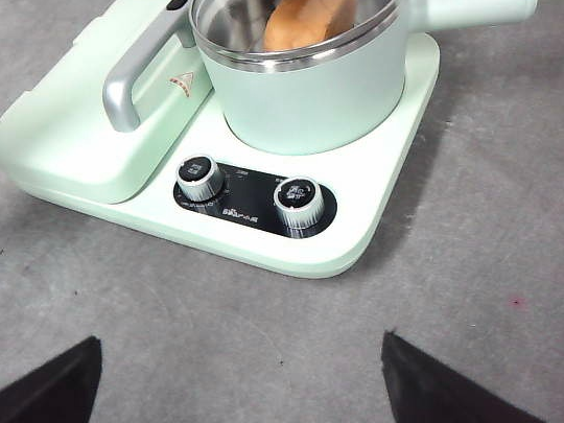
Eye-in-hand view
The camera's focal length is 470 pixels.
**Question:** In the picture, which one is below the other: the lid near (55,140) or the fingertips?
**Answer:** The fingertips appear below the lid near (55,140) in the picture.

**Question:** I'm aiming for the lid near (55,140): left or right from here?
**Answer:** I'd say left.

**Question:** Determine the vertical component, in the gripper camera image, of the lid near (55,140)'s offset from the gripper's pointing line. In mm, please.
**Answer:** Around 4 mm up, I think.

